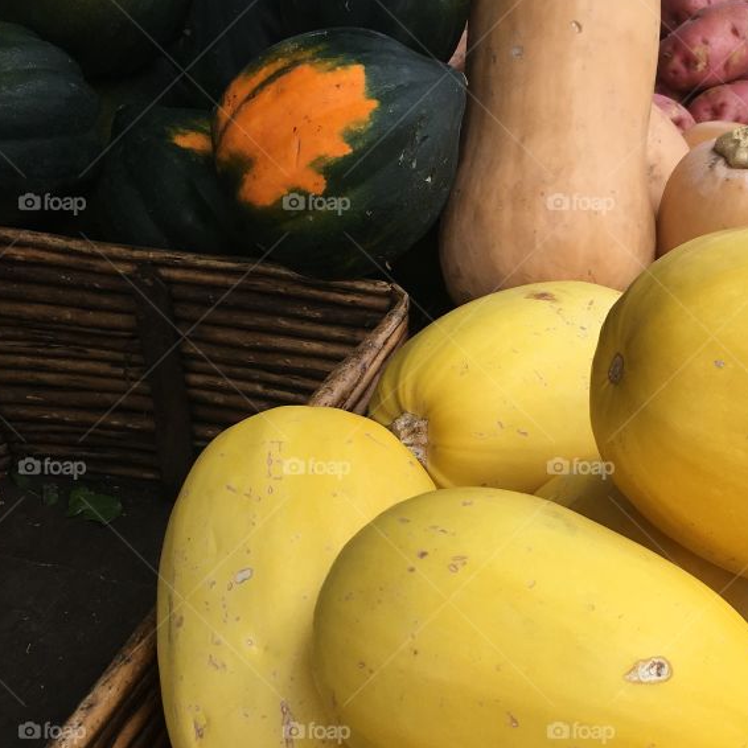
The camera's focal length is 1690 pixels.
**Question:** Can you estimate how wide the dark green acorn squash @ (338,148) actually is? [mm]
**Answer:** Probably around 137 millimetres.

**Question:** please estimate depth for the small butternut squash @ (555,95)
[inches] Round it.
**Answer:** The small butternut squash @ (555,95) sits about 42 inches away.

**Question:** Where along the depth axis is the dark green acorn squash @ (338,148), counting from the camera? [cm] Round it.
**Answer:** Its depth is about 95 centimetres.

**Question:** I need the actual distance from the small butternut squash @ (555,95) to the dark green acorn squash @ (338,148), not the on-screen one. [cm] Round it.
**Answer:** They're about 18 centimetres apart.

